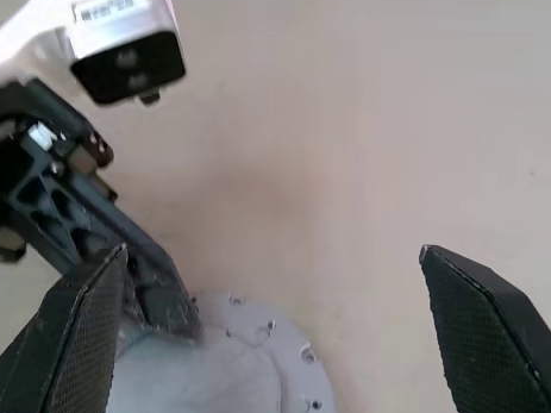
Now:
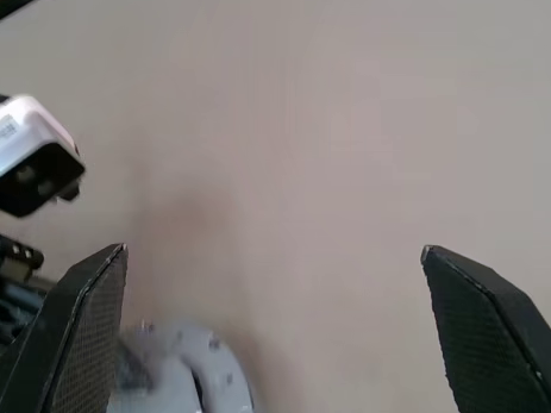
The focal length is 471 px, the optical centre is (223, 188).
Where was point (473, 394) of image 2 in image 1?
on the gripper
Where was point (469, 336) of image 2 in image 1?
on the gripper
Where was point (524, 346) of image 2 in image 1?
on the gripper
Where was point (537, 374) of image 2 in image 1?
on the gripper
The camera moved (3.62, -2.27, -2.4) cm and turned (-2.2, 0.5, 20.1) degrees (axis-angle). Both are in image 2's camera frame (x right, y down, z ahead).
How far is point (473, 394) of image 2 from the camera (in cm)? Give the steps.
Same point in image 1: it moves with the camera, so can't triangulate
Estimated depth ~ 8.1 cm
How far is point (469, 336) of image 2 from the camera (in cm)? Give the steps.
Same point in image 1: it moves with the camera, so can't triangulate
Estimated depth ~ 8.3 cm
